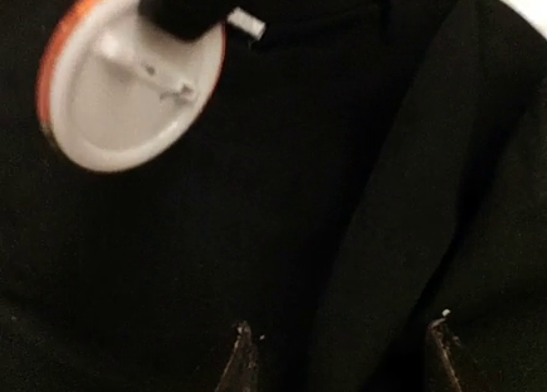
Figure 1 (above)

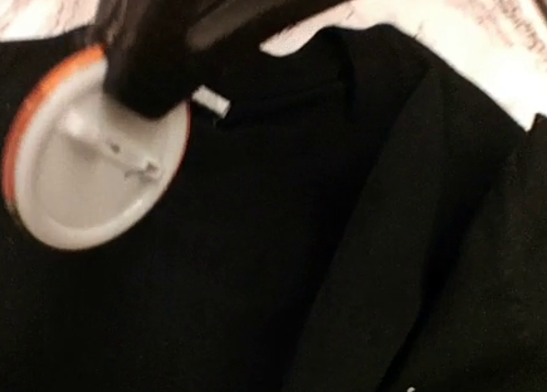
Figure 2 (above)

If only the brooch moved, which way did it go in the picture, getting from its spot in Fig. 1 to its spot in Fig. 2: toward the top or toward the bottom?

toward the bottom

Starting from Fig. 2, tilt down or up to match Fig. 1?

down

